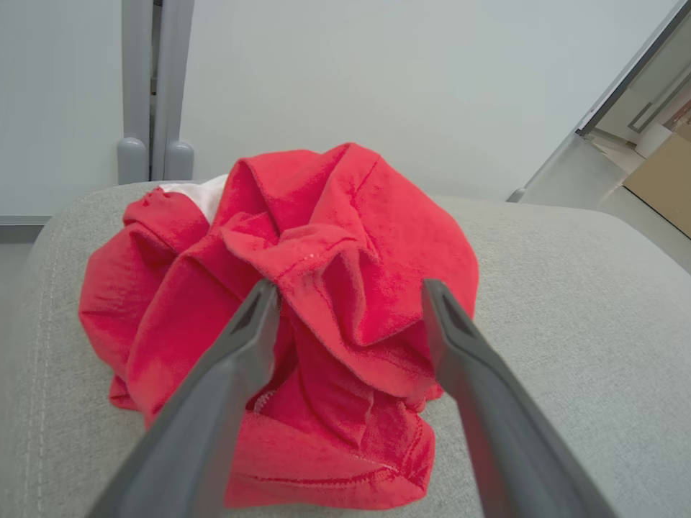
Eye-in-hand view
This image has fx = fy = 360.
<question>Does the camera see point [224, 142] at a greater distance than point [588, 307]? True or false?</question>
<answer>true</answer>
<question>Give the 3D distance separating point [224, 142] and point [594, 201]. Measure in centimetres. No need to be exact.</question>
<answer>221</answer>
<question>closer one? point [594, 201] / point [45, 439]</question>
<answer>point [45, 439]</answer>
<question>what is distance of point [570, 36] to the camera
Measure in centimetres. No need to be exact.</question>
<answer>68</answer>
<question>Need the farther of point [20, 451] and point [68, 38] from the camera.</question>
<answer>point [68, 38]</answer>
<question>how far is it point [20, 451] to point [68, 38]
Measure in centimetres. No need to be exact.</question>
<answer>49</answer>
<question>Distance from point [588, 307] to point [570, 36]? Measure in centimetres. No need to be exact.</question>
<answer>57</answer>
